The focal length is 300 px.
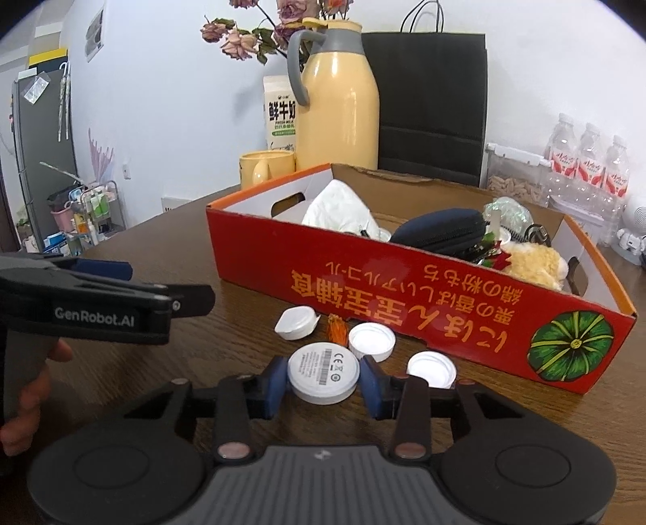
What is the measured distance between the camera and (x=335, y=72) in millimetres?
356

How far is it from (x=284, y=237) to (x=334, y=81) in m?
0.32

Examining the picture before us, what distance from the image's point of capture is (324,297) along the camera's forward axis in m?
0.21

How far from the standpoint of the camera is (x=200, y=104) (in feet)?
2.66

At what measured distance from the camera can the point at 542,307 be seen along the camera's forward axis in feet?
0.44

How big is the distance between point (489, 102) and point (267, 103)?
0.44 m

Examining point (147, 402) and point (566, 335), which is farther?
point (566, 335)

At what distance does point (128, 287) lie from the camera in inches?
4.61

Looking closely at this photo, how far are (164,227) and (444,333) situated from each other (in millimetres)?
402

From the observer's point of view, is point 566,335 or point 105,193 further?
point 105,193

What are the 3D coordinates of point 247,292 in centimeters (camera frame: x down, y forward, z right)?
(0.1, 24.8, -6.4)

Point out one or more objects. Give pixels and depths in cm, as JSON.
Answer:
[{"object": "dark pouch", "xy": [440, 234], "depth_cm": 17.7}, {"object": "red cardboard box", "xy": [404, 295], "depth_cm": 17.8}, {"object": "flat white round disc", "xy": [323, 374], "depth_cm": 12.8}, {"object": "yellow plush", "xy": [533, 261], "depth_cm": 18.7}]

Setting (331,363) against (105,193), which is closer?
(331,363)

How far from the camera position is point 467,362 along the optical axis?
0.18 meters

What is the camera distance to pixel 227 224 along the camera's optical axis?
0.22m

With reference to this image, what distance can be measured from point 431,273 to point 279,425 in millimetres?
117

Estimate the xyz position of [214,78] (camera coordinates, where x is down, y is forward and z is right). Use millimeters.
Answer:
(-679, 735, -348)

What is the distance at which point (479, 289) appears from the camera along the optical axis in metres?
0.15
